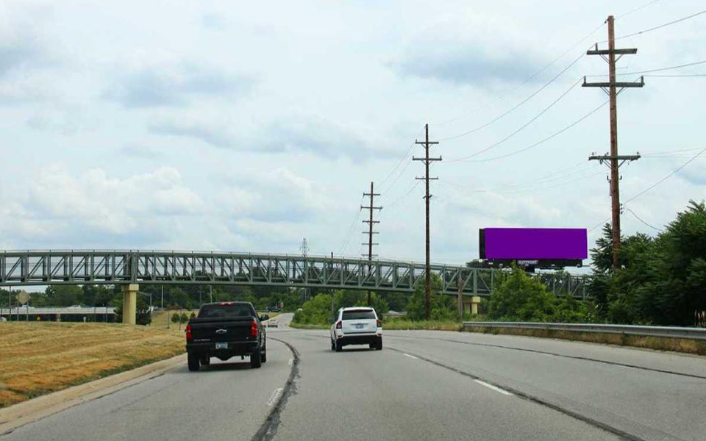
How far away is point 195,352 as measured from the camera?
74.6 ft

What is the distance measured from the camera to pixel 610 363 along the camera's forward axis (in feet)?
66.8

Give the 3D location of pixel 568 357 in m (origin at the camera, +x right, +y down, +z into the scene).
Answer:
(6.09, 3.87, 22.90)

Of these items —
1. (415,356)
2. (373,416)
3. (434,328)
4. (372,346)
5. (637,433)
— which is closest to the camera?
(637,433)

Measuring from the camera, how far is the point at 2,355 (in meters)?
25.8

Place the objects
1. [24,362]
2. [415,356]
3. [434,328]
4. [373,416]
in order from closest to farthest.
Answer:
[373,416] → [24,362] → [415,356] → [434,328]

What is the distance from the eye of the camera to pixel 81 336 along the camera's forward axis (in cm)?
3960

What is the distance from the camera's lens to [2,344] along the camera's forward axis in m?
33.6

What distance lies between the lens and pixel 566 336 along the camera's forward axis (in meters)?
35.0

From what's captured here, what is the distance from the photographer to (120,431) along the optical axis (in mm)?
11148

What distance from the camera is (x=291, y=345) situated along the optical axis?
1577 inches

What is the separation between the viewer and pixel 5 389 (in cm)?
1551

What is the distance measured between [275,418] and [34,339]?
92.2 feet

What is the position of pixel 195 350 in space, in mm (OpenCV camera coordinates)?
(-4439, 3672, 22717)

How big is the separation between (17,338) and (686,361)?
3045 centimetres

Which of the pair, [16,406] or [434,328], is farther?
[434,328]

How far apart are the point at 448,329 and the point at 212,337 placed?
3749 centimetres

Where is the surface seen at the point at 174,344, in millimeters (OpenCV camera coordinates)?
(-8154, 5665, 36904)

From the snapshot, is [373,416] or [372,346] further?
[372,346]

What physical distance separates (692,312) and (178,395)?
2660 centimetres

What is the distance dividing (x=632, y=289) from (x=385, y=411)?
31100 millimetres

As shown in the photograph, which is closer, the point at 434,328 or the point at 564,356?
the point at 564,356

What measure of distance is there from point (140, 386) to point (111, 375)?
280 centimetres
